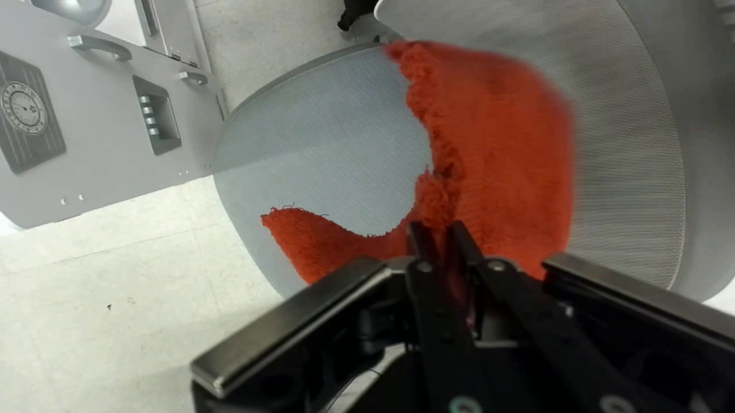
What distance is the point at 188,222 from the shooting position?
126.2cm

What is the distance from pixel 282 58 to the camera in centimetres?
117.6

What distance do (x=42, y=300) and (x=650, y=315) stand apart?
1651 mm

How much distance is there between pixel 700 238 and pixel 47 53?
73.0cm

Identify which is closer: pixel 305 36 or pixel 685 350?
pixel 685 350

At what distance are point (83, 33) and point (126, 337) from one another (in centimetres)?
109.0

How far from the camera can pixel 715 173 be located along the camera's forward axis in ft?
1.22

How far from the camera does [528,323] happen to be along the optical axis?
9.5 centimetres

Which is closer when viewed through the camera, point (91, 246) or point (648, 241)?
point (648, 241)

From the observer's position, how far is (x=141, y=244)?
127.4 centimetres

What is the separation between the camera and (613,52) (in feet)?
1.27

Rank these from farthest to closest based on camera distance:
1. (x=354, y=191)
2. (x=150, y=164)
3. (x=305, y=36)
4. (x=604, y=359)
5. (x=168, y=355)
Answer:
(x=168, y=355) → (x=305, y=36) → (x=354, y=191) → (x=150, y=164) → (x=604, y=359)

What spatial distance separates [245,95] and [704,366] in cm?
123.3

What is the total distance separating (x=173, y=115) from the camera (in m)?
0.80

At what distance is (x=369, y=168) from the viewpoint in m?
0.80

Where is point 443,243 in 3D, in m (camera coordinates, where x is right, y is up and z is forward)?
(0.030, -0.014, 0.163)

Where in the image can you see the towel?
(505, 155)

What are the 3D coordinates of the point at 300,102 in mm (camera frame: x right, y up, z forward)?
(-119, 186, 755)

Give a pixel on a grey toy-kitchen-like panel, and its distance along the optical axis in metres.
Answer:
(115, 143), 0.600 metres
